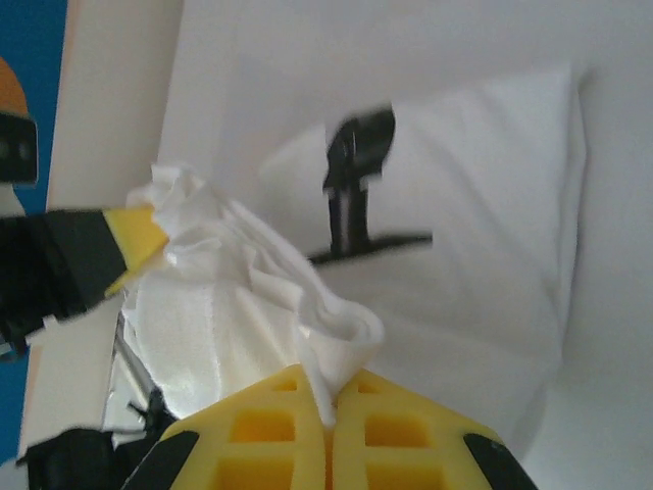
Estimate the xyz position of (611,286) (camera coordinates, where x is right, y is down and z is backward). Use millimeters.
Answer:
(122, 17, -168)

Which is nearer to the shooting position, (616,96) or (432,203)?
(616,96)

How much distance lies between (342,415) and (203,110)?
19.17 inches

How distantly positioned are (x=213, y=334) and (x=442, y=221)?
6.28 inches

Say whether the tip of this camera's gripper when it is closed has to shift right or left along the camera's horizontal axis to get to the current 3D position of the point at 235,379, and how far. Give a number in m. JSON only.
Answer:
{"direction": "left", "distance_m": 0.024}

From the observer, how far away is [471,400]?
7.54 inches

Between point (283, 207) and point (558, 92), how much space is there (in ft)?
0.661

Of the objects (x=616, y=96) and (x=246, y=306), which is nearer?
(x=246, y=306)

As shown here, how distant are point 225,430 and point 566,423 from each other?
0.175 metres

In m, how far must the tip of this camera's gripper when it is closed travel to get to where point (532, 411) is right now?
0.139

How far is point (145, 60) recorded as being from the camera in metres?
0.606

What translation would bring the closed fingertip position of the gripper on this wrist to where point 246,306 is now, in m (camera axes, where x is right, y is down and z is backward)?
(-0.021, -0.018, -0.009)

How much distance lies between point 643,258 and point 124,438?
1.716ft

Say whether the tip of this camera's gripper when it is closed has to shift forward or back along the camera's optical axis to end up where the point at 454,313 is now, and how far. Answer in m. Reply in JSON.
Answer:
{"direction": "forward", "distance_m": 0.118}

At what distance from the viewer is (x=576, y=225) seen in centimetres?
18.0

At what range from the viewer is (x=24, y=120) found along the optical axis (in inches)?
9.35

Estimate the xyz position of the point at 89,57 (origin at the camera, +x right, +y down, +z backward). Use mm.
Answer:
(-334, -266, -563)

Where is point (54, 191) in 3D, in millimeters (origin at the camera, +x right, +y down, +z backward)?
(-395, -79, -582)

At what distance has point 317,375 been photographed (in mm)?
78

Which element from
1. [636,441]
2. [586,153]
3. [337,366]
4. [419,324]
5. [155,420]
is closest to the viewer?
[337,366]

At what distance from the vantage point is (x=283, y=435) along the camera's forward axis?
73 millimetres

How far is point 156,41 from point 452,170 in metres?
0.573

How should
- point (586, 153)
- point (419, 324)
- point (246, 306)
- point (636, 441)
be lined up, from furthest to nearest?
1. point (419, 324)
2. point (586, 153)
3. point (636, 441)
4. point (246, 306)

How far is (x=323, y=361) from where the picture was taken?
80 millimetres

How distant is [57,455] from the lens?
1.284 feet

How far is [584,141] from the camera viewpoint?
0.594 ft

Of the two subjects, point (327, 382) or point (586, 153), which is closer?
point (327, 382)
